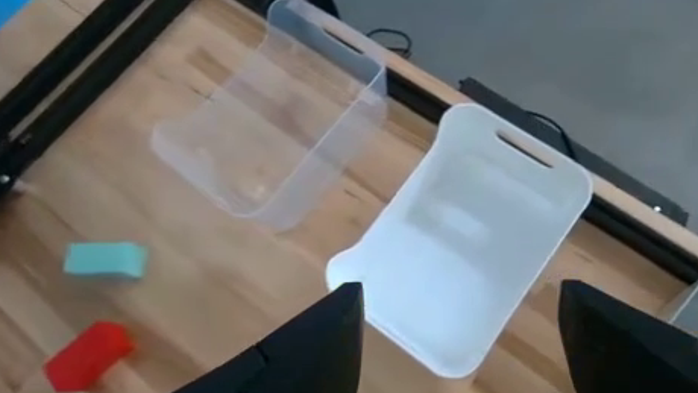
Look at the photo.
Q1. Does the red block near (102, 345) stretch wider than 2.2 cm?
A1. Yes.

